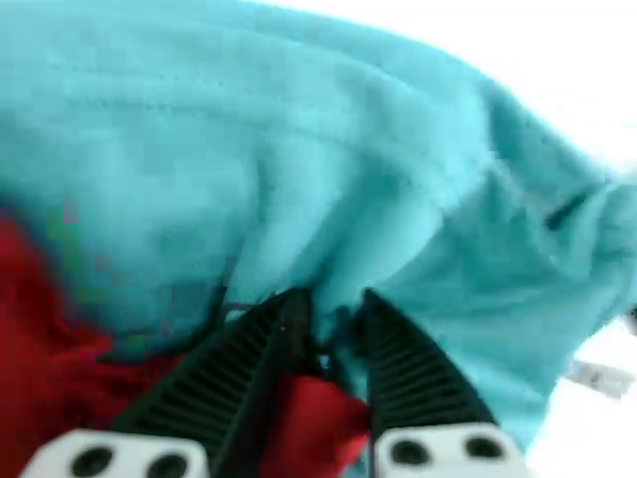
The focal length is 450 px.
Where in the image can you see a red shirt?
[49,397]

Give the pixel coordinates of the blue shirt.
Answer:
(298, 169)

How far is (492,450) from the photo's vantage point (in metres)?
0.07

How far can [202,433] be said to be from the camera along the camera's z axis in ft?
0.27

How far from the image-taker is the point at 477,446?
0.08 metres

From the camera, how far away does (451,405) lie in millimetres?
86

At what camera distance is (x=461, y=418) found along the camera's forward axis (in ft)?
0.27
